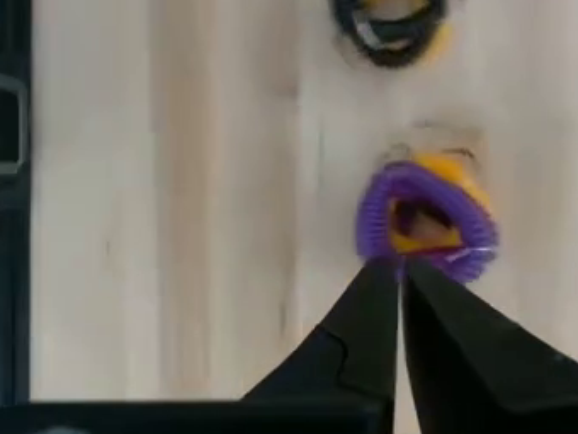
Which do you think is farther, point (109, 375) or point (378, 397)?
point (109, 375)

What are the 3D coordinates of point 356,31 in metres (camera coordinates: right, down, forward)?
(0.031, -0.084, 0.245)

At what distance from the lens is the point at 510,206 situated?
25.2 centimetres

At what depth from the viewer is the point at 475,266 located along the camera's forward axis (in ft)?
0.781

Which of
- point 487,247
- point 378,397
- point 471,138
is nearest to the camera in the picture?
point 378,397

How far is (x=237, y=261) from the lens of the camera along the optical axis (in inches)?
11.10

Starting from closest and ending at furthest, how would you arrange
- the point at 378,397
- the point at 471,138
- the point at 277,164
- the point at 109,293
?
the point at 378,397
the point at 471,138
the point at 277,164
the point at 109,293

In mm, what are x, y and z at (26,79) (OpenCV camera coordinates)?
(-131, -70, 292)

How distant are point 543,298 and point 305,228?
11.9 cm

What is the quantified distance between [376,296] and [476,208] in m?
0.165

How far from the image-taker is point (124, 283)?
11.61 inches

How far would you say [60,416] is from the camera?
0.039 metres

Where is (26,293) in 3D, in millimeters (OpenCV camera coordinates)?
(-135, 39, 307)

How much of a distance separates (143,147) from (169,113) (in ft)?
0.071

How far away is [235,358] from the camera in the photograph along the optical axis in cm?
28.5

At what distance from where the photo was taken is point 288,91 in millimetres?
272

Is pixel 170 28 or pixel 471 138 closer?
pixel 471 138

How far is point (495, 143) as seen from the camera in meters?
0.253

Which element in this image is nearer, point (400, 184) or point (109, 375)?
point (400, 184)

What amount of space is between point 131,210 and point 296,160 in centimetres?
8.8

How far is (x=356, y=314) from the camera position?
7.9 cm

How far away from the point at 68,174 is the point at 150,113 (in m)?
0.054

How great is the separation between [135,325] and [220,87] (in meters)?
0.128
